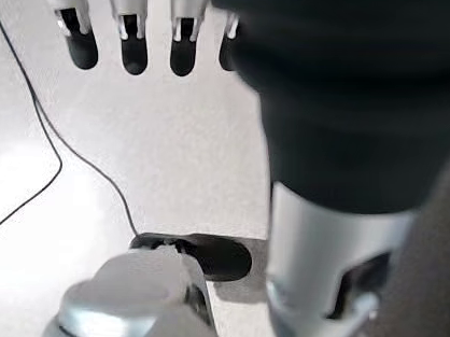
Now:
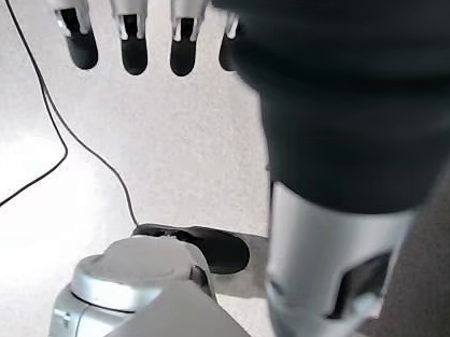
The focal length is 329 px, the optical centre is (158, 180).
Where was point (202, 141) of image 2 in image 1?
[199, 145]
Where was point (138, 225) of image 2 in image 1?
[137, 235]
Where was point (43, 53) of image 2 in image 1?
[32, 61]
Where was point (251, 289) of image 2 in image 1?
[255, 294]
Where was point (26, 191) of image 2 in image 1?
[21, 204]
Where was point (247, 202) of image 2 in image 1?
[247, 206]
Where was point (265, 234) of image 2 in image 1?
[266, 237]
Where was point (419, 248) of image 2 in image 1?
[426, 245]
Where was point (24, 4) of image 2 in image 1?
[13, 11]
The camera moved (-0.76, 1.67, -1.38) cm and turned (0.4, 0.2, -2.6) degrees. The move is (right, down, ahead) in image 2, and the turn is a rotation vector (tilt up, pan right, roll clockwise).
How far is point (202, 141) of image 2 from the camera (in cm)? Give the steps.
In image 1: (199, 145)
Lens distortion: small
With the camera's turn undone = (199, 145) rotated by (-0.4, -0.2, 2.6) degrees = (199, 149)
Parallax in y = 149 - 141 = 8 px, too small to triangulate
Depth by eye ≈ 63.2 cm
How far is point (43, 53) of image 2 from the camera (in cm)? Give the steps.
In image 1: (32, 61)
Lens distortion: small
With the camera's turn undone = (32, 61) rotated by (-0.4, -0.2, 2.6) degrees = (36, 58)
Parallax in x = 36 - 43 = -7 px, too small to triangulate
Depth by eye ≈ 68.4 cm
